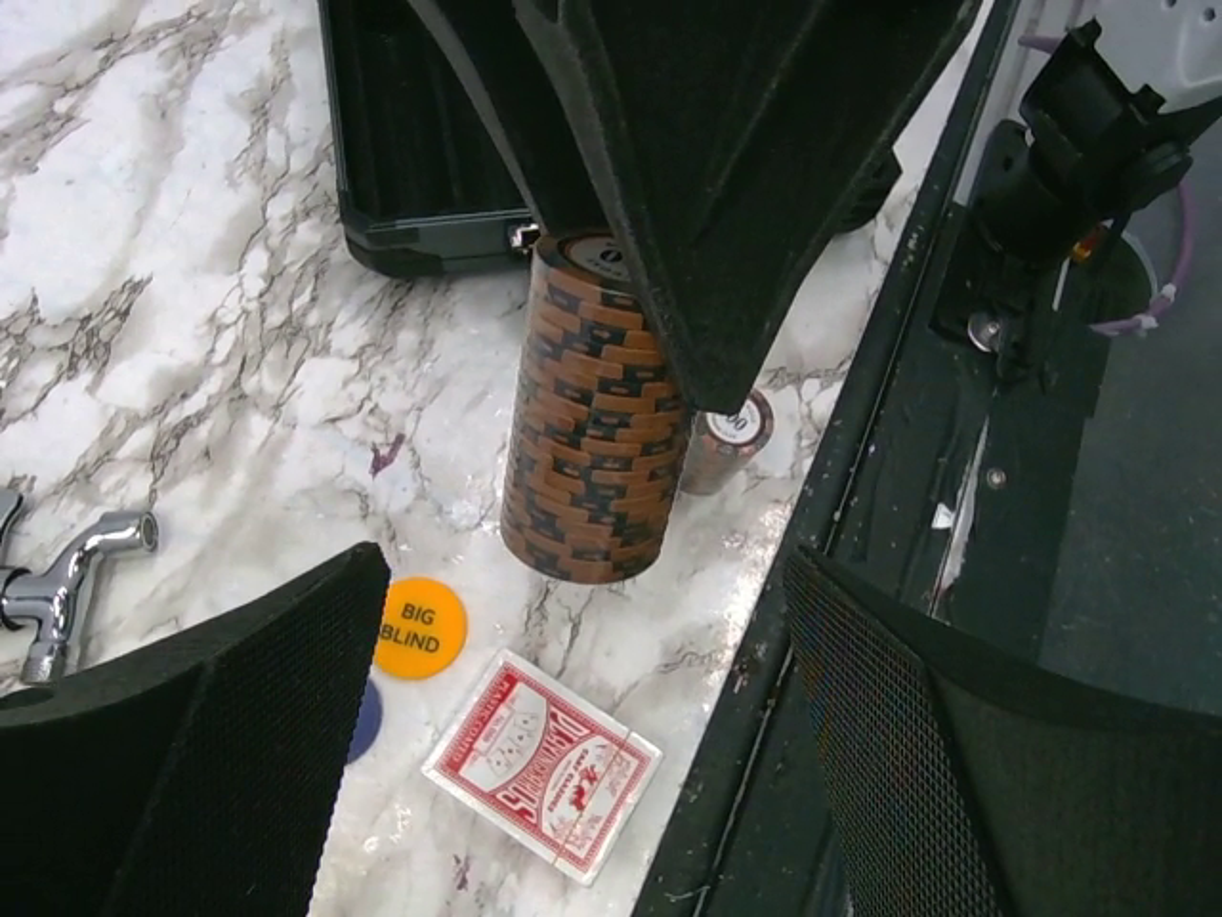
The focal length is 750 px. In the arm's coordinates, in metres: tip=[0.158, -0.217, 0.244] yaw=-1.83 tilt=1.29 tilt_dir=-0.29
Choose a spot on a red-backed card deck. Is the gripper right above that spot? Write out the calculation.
Red-backed card deck: at (531, 755)
Where the gripper would land: (578, 583)
Error right in the image: about -0.007 m
Error up in the image: about -0.027 m
Image right, in the arm's axes = (cos(yaw), sin(yaw)) = (cos(-1.83), sin(-1.83)) = (-0.256, -0.967)
Image up, in the arm's axes = (-sin(yaw), cos(yaw)) = (0.967, -0.256)
Move = error right * image right + error up * image up = -0.007 * (-0.256, -0.967) + (-0.027) * (0.967, -0.256) = (-0.024, 0.014) m
Goal = tip + move = (0.158, -0.217) + (-0.024, 0.014) = (0.134, -0.203) m
Distance to move = sqrt((-0.024)^2 + 0.014^2) = 0.028 m
Lined up (within 0.02 m)? 0.028 >= 0.02, so no
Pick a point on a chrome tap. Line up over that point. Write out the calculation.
Chrome tap: at (52, 600)
Where the gripper would land: (578, 583)
Error right in the image: about -0.220 m
Error up in the image: about 0.034 m (as if seen from straight overhead; perspective puts the point's pixel below the landing spot)
Image right, in the arm's axes = (cos(yaw), sin(yaw)) = (cos(-1.83), sin(-1.83)) = (-0.256, -0.967)
Image up, in the arm's axes = (-sin(yaw), cos(yaw)) = (0.967, -0.256)
Move = error right * image right + error up * image up = -0.220 * (-0.256, -0.967) + 0.034 * (0.967, -0.256) = (0.089, 0.204) m
Goal = tip + move = (0.158, -0.217) + (0.089, 0.204) = (0.247, -0.013) m
Distance to move = sqrt(0.089^2 + 0.204^2) = 0.223 m
Lined up already (within 0.02 m)? 0.223 >= 0.02, so no
